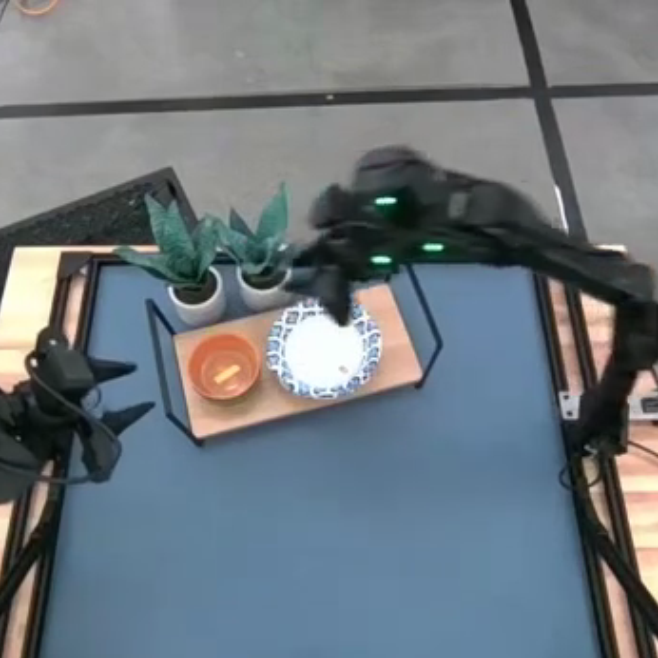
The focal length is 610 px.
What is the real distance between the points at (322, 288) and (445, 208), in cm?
14.6
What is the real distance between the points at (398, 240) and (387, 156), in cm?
9.1
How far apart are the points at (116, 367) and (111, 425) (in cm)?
8.8
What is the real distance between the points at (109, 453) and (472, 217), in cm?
43.4
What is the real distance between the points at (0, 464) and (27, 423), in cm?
7.7
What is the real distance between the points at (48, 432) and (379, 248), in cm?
40.0
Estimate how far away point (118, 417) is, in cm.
66.2
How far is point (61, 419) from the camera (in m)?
0.62
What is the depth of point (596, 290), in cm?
63.4
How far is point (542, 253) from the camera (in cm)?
60.7
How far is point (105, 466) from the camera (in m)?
0.61
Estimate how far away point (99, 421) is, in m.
0.65
